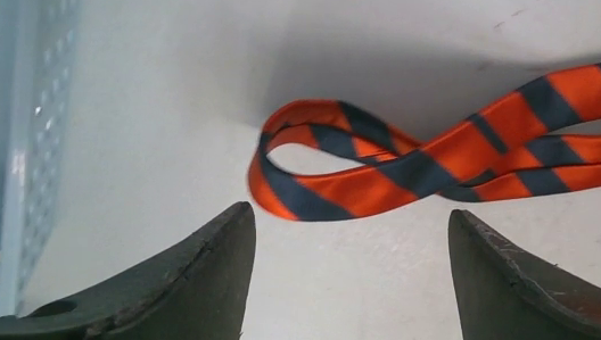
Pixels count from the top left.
3D dist point (114, 96) to point (313, 265): 140 mm
point (576, 117) camera range: 256 mm
point (287, 49) distance to camera: 231 mm
point (114, 96) camera distance: 232 mm
distance camera to point (458, 234): 133 mm
point (569, 137) distance from viewpoint: 265 mm
